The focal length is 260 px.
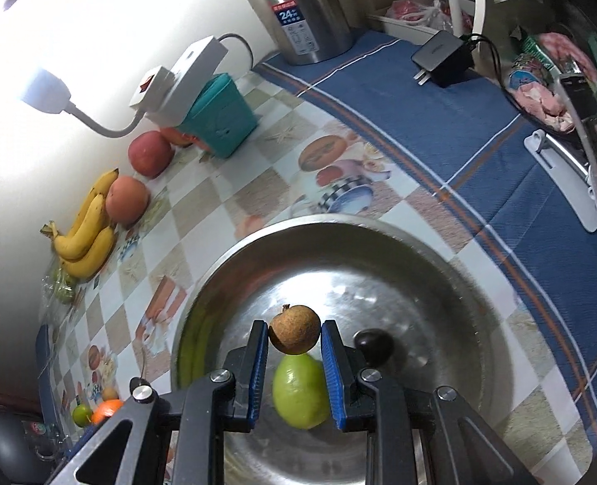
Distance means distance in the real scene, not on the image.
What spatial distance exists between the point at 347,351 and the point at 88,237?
0.43 m

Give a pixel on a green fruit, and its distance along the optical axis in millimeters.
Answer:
(301, 392), 135 millimeters

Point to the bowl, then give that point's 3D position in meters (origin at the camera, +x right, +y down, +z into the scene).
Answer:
(437, 292), at (0.088, 0.030, 0.141)

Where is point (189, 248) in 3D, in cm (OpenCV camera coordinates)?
(-11.9, 0.6, 26.2)

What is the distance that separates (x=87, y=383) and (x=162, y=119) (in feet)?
1.40

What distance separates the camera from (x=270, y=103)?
1.039 ft

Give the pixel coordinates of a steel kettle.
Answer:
[314, 14]

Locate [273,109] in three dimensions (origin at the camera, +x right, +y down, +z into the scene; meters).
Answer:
(-0.032, -0.179, 0.308)

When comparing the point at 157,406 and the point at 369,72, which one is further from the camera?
the point at 369,72

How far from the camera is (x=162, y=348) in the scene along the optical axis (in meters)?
0.23

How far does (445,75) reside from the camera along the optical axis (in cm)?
21.0

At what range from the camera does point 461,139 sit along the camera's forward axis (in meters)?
0.19

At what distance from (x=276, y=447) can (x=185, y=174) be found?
1.121ft

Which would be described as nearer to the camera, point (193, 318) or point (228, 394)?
point (228, 394)

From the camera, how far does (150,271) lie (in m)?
0.28

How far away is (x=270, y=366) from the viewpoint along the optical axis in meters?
0.18

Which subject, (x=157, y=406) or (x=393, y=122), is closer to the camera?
(x=157, y=406)

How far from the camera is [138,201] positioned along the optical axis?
31.9 cm

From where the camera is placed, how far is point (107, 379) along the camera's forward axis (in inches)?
9.89

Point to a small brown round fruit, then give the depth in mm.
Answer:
(293, 330), 113 mm

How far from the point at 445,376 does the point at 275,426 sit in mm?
132

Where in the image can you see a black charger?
[444,58]

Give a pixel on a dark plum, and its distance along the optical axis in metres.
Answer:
(373, 344), 0.143 metres
